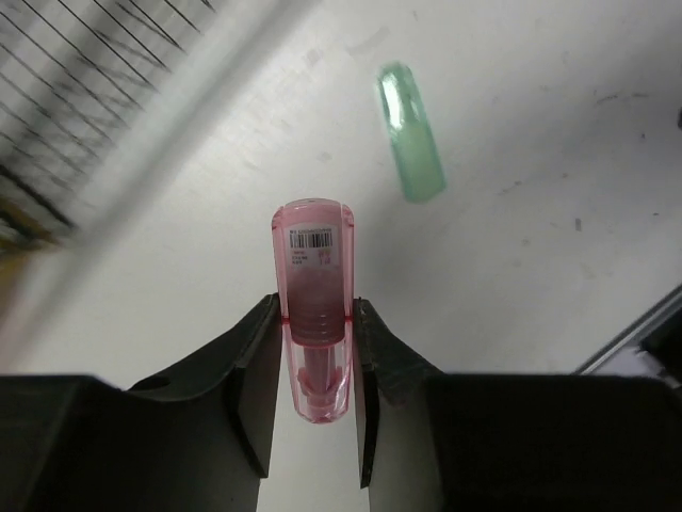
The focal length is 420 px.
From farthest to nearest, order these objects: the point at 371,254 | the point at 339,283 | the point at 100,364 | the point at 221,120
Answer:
the point at 100,364
the point at 371,254
the point at 221,120
the point at 339,283

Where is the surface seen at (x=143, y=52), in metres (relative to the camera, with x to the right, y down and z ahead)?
(-0.117, -0.128, 0.255)

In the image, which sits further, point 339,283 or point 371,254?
point 371,254

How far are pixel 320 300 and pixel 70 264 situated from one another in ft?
0.80

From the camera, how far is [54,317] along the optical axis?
30.2 centimetres

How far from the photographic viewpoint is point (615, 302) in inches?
11.90

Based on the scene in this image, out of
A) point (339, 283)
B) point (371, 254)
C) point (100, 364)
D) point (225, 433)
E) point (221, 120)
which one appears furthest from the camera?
point (100, 364)

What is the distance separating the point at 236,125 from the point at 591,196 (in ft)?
0.80

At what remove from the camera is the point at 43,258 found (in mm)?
290

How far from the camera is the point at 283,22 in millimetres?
252

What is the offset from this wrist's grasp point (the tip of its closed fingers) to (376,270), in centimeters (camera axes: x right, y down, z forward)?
(3.6, -1.0, 14.5)

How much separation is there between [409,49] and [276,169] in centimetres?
11.1

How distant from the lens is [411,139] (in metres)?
0.26

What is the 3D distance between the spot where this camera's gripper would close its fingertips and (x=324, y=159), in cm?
14.9

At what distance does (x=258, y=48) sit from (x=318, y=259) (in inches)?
7.53

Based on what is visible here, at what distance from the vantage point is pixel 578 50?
0.26 m

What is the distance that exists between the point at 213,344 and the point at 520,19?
26.8 centimetres

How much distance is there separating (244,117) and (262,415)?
0.699 feet

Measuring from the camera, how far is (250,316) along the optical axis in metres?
0.12

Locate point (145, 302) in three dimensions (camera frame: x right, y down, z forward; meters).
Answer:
(-0.135, 0.030, 0.299)

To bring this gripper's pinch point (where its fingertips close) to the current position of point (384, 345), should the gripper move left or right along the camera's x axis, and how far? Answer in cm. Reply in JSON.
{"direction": "right", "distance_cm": 1.7}

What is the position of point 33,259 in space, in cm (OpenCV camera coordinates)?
(-21.0, 0.0, 29.0)

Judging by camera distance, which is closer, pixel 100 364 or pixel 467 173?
pixel 467 173

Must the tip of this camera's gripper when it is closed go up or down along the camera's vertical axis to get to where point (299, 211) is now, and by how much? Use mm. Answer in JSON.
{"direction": "up", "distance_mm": 31}

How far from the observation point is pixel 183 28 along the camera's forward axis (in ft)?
0.83

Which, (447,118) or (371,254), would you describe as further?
(371,254)

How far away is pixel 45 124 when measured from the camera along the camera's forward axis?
26.5 centimetres
